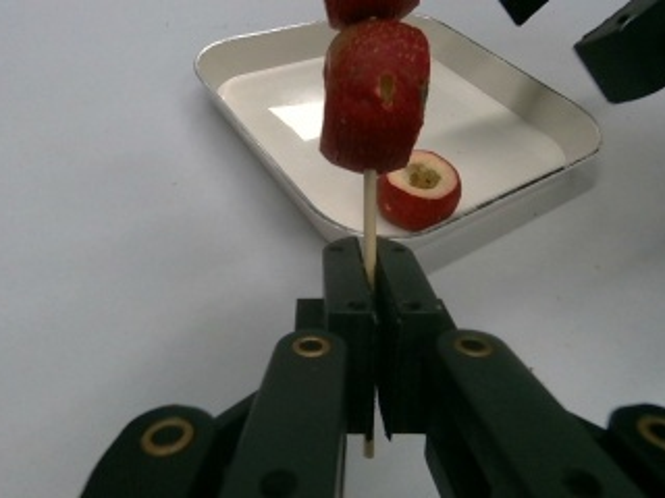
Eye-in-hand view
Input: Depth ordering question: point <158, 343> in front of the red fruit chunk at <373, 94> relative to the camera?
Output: No
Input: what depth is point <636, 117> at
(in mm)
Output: 255
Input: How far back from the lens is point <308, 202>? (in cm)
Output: 15
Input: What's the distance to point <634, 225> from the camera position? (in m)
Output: 0.19
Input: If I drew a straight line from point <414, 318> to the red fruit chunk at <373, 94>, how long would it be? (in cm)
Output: 4
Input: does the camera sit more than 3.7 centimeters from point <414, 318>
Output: Yes
